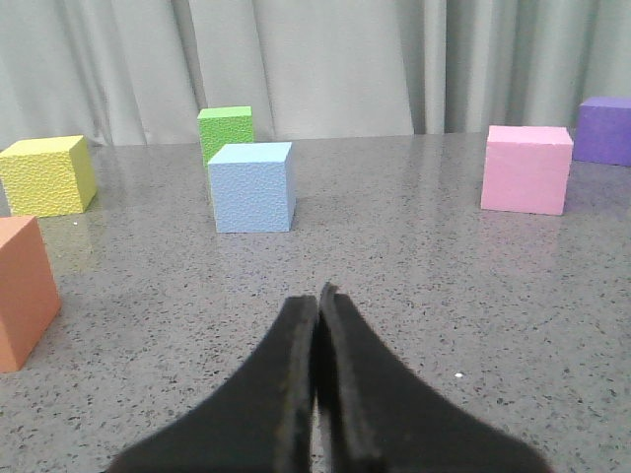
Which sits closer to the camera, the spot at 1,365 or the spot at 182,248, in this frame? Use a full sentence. Of the spot at 1,365 and the spot at 182,248, nearest the camera position is the spot at 1,365.
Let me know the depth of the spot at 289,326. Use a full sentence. In this image, the depth of the spot at 289,326 is roughly 9.6 cm.
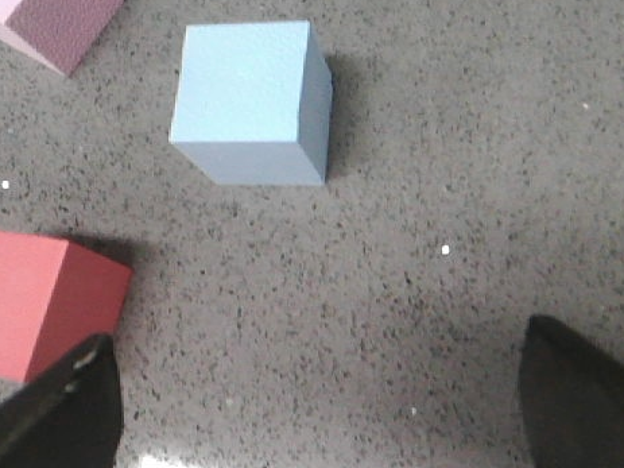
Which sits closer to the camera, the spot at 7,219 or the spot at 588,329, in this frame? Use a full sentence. Of the spot at 7,219 and the spot at 588,329, nearest the camera position is the spot at 588,329.
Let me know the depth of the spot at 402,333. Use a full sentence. In this image, the depth of the spot at 402,333 is roughly 31.1 cm.
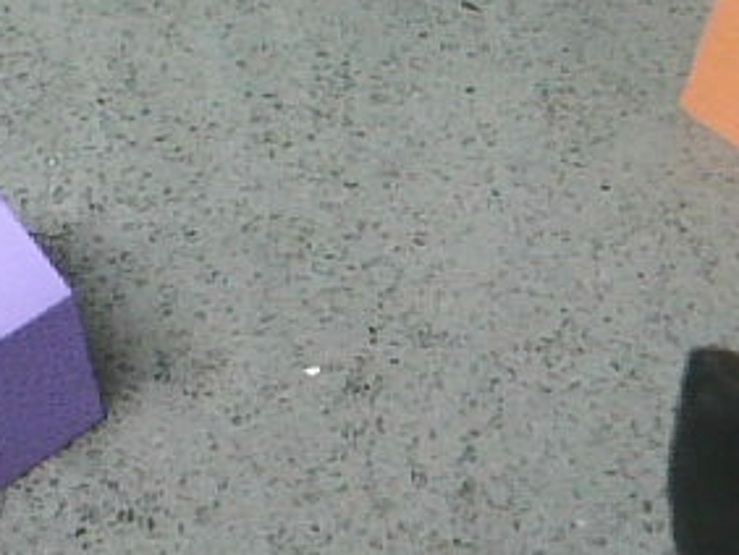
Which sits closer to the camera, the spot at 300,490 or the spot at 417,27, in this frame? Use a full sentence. Of the spot at 300,490 and the spot at 417,27, nearest the camera position is the spot at 300,490.
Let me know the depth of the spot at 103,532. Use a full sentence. In this image, the depth of the spot at 103,532 is roughly 30.5 cm.
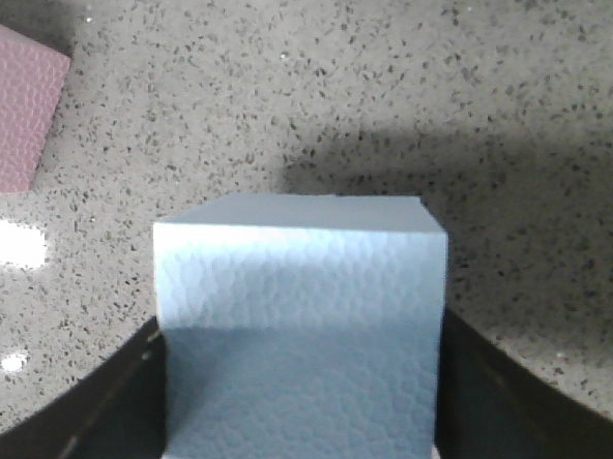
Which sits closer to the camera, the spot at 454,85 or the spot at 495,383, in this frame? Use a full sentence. Of the spot at 454,85 and the spot at 495,383, nearest the camera position is the spot at 495,383.
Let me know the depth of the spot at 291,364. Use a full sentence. In this image, the depth of the spot at 291,364 is roughly 10.7 cm.
